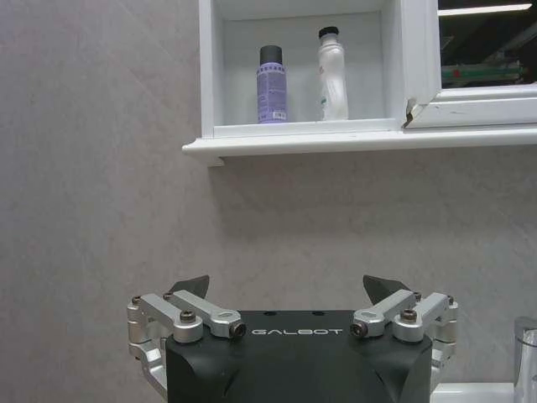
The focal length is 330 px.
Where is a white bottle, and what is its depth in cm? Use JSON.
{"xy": [334, 102], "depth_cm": 47.5}
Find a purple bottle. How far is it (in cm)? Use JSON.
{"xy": [271, 77], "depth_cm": 47.4}
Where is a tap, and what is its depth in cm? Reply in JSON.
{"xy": [524, 325], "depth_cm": 44.3}
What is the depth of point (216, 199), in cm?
56.4
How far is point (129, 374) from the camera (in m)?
0.570
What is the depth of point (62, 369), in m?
0.579
